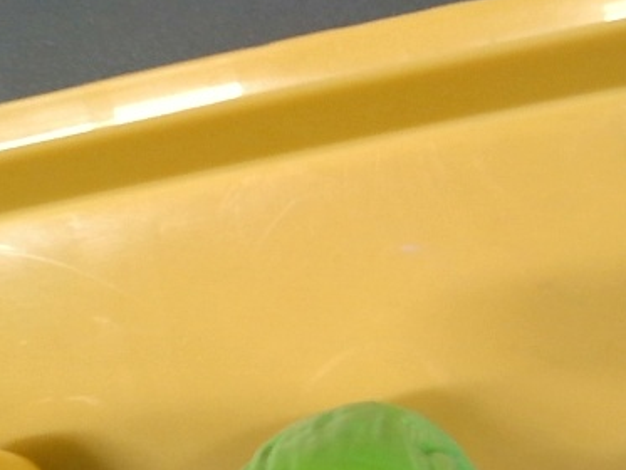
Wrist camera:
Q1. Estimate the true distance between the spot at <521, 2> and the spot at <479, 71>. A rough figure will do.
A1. 0.02 m

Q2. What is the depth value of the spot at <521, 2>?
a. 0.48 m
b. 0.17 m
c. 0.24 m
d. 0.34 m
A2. b.

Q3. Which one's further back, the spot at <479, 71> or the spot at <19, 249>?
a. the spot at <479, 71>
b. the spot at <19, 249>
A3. b.

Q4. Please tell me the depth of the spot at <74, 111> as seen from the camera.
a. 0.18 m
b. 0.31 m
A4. a.

